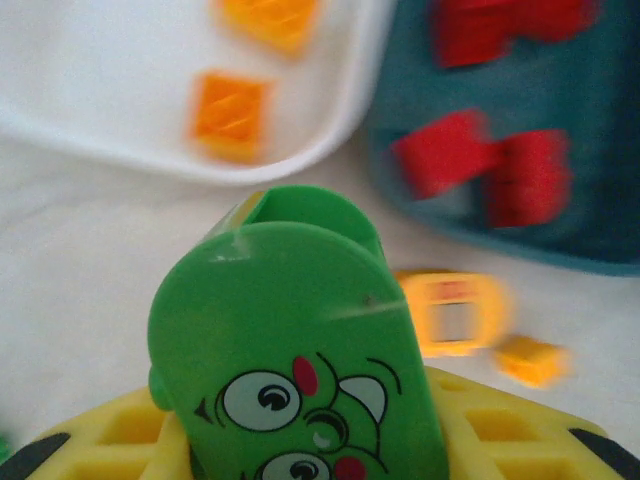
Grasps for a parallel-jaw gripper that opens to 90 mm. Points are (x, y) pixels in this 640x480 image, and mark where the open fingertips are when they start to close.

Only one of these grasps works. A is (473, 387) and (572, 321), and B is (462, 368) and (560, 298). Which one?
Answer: A

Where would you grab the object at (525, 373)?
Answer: [[511, 327], [538, 389]]

